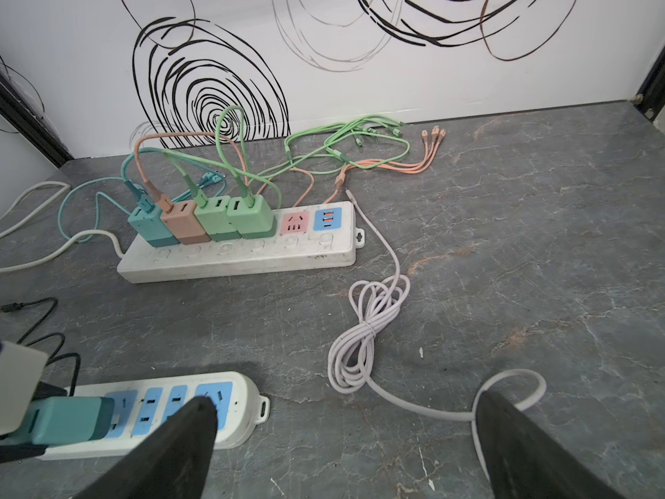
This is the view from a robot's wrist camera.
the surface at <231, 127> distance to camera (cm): 61
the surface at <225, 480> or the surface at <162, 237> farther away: surface at <162, 237>
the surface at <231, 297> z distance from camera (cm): 34
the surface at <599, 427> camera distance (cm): 20
